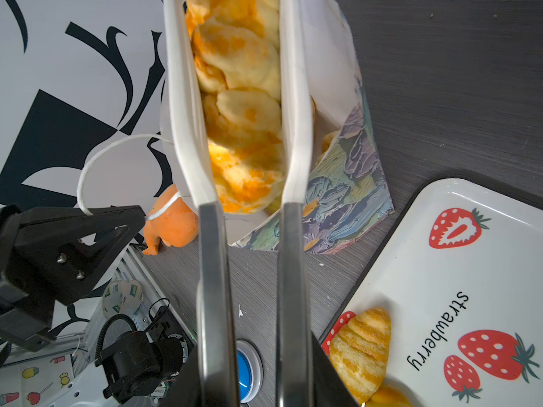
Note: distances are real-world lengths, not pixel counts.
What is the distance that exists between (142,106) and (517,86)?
647mm

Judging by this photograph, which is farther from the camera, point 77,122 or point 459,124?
point 77,122

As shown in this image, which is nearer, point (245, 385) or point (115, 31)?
point (245, 385)

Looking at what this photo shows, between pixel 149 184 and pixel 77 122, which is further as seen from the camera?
pixel 149 184

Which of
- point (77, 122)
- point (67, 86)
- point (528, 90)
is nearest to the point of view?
point (528, 90)

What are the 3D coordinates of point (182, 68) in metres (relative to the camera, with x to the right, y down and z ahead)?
(-0.031, -0.044, 0.078)

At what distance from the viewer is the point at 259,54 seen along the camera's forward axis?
0.098 metres

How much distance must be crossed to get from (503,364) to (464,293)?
72mm

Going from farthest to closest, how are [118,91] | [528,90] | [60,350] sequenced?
[60,350]
[118,91]
[528,90]

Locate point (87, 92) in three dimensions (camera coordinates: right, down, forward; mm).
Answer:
(-357, -201, 423)

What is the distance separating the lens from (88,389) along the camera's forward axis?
1.037 ft

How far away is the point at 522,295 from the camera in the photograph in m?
0.274

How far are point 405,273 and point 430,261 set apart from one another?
0.034 meters

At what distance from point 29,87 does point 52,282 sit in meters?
0.392

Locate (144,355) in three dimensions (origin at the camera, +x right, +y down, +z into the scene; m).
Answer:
(-0.212, 0.236, 0.364)

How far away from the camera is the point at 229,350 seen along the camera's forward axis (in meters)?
0.060

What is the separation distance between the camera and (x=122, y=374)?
13.43 inches

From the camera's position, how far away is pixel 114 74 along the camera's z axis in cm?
44.3

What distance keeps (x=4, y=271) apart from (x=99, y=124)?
16.83 inches

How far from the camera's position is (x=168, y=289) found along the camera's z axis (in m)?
0.525

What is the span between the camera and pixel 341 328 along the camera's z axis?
0.331m

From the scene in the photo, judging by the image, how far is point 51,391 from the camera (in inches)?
21.10

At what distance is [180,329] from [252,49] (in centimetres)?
52.5
